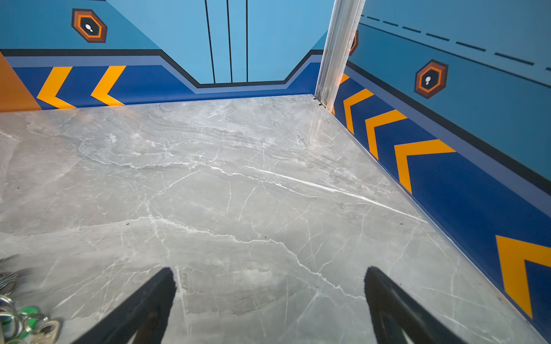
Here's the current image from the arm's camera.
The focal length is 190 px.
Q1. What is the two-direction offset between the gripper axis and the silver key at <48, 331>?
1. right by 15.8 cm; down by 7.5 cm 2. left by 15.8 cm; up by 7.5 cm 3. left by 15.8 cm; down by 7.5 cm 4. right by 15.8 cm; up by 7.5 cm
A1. 3

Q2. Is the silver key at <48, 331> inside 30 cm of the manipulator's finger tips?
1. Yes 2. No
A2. 1

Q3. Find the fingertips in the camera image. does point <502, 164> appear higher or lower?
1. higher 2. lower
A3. 1

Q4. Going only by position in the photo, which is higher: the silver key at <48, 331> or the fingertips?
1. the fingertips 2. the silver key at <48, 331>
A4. 1

